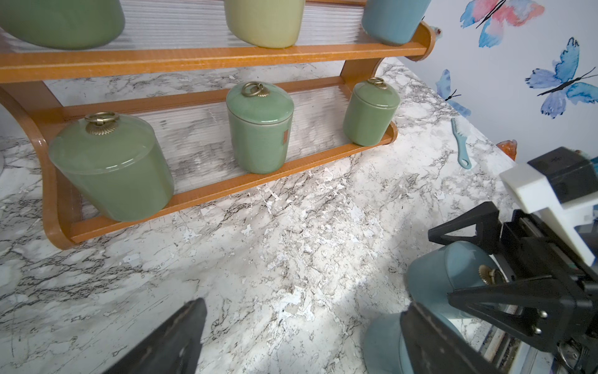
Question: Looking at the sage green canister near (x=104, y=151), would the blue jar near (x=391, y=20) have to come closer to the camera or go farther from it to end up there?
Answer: closer

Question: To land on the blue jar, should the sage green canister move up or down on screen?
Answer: up

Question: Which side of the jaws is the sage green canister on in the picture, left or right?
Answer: left

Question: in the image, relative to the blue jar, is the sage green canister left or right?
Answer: left

